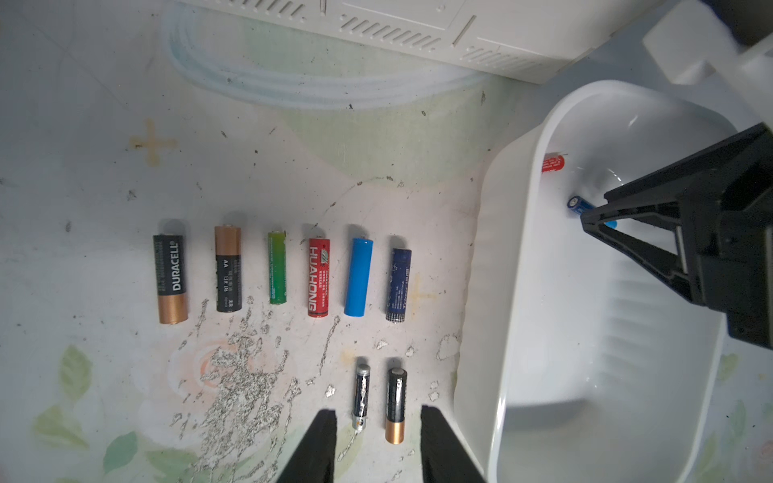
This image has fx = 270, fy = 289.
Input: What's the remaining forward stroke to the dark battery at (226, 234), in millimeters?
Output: ~84 mm
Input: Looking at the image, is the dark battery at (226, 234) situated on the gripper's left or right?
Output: left
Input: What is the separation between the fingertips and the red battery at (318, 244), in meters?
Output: ~0.100 m
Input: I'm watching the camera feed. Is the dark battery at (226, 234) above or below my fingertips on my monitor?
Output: above
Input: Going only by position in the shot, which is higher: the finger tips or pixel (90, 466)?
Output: the finger tips
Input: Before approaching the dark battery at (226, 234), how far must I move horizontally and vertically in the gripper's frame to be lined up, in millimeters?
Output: 89 mm left / 27 mm up
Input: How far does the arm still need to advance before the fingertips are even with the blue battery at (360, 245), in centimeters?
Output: ~9.6 cm
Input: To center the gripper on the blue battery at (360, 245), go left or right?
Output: left
